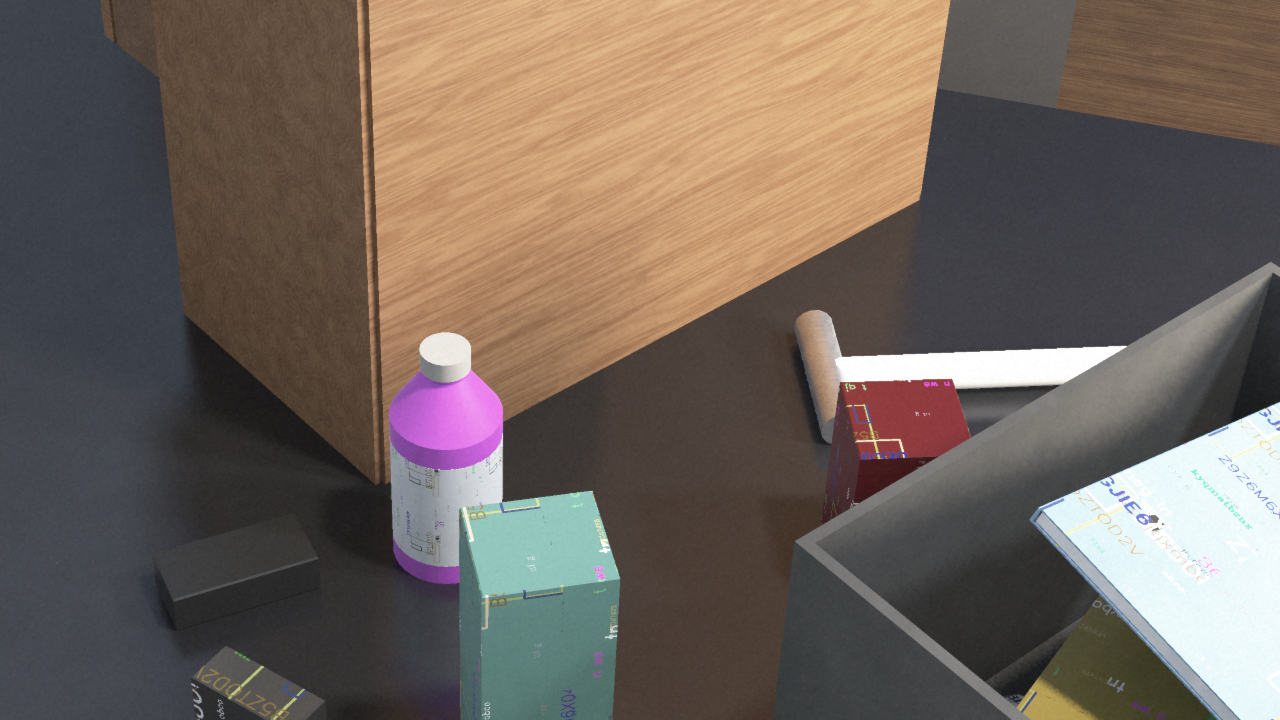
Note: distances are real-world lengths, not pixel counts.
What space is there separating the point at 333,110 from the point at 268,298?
209mm

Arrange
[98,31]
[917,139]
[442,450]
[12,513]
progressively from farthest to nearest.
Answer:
[98,31]
[917,139]
[12,513]
[442,450]

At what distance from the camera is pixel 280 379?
1529 mm

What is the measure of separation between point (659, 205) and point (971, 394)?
0.832 feet

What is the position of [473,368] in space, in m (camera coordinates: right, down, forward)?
(-0.107, 0.005, 1.484)

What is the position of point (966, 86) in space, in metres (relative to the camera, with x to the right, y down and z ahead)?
(0.415, -0.348, 2.928)

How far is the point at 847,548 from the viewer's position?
46.16 inches

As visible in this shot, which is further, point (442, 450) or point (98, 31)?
point (98, 31)

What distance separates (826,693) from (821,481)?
0.338 metres

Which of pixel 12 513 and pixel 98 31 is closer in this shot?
pixel 12 513

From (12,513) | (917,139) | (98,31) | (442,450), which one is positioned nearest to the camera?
(442,450)

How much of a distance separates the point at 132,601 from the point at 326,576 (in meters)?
0.117

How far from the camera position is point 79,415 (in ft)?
4.991

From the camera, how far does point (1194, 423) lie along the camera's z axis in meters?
1.375

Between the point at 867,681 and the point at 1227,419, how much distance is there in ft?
1.237

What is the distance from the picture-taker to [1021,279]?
168.0 centimetres

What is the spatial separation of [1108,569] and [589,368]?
0.525m

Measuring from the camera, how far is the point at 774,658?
4.540ft

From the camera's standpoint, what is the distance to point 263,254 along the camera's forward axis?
1.470 metres

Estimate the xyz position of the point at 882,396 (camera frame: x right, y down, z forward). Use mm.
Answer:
(146, 22, 1384)

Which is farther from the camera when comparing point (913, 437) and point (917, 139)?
point (917, 139)

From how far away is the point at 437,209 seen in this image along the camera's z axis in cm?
138.0

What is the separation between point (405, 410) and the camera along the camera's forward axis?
1355 mm
